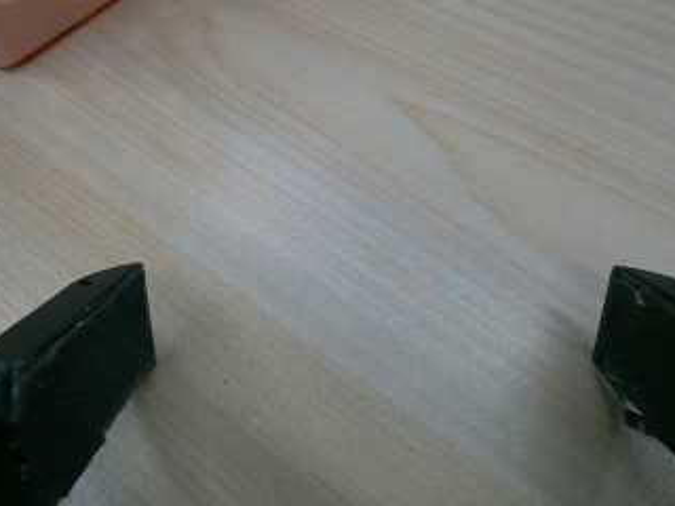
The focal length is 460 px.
(1) Give me the range from the camera to the point at (x=473, y=306). Report lengths in centimetres. Digits only.
Solution: 10.5
(2) Give me the range from the camera to the basket @ (x=15, y=28). Report lengths in centimetres. Digits only.
Solution: 13.0
(3) Give me the range from the camera to the point at (x=635, y=76). Report lengths in centimetres. Digits only.
Solution: 13.6
(4) Give me the range from the camera to the point at (x=176, y=391). Report lengths in centimetres. Digits only.
Solution: 9.7
